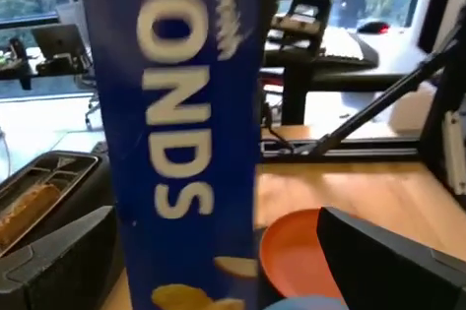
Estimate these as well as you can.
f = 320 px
<question>Sideways direction to move the gripper toward the toast slice @ (16, 211)?</question>
<answer>Left.</answer>
<question>Is it more than 0.17 m in a straight line from the gripper's fingertips to the toaster @ (6, 239)? Reply YES or NO.</question>
<answer>YES.</answer>
